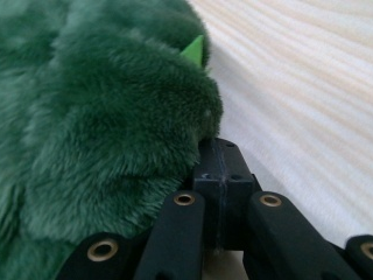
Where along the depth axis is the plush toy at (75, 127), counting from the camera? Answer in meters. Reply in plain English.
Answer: The camera is separated from the plush toy at (75, 127) by 0.068 meters.
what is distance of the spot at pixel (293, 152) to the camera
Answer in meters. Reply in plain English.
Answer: Along the camera's viewing axis, the spot at pixel (293, 152) is 0.114 meters out.
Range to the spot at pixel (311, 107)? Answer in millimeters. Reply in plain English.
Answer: The estimated depth of the spot at pixel (311, 107) from the camera is 122 millimeters.
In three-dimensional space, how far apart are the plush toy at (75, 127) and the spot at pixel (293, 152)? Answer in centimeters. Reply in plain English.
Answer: Measured point to point, the plush toy at (75, 127) and the spot at pixel (293, 152) are 9.1 centimeters apart.
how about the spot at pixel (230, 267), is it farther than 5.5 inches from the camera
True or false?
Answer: false
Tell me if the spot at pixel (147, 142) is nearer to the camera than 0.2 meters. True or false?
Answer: true
